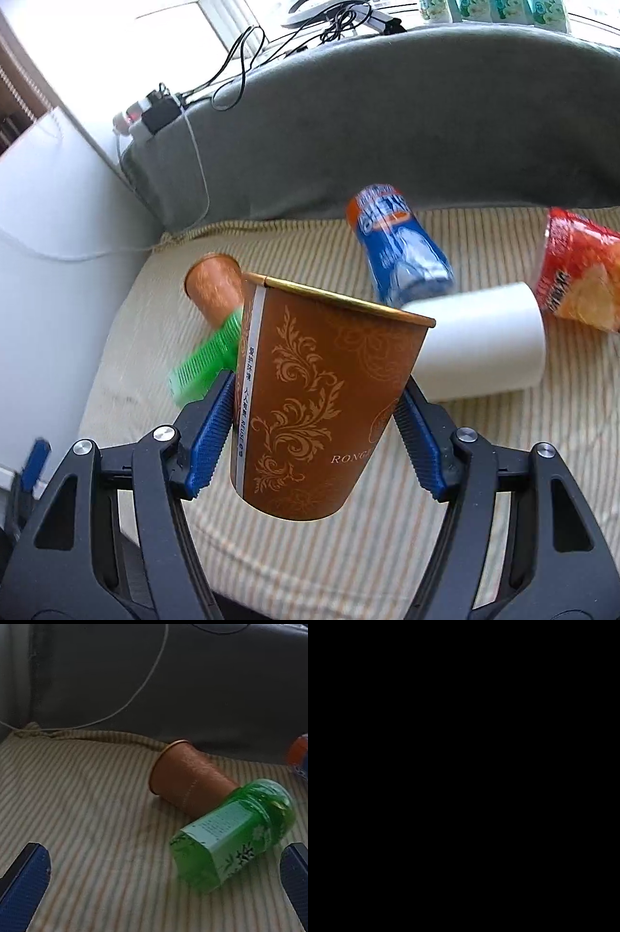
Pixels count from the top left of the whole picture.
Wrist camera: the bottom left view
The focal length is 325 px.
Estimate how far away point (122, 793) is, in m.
0.386
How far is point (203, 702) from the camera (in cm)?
50.3
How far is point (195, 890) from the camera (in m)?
0.264
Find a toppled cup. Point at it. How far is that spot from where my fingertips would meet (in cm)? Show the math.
Where the fingertips would meet: at (165, 842), depth ~ 13.1 cm
Toppled cup: at (190, 776), depth ~ 33.0 cm
Ahead = object depth - fingertip depth = 33.0 - 13.1 = 19.9 cm
Right of the fingertips ~ 2.5 cm
Down from the fingertips ~ -1.6 cm
Total distance = sqrt(ahead**2 + right**2 + down**2) = sqrt(19.9**2 + 2.5**2 + (-1.6)**2) = 20.1 cm
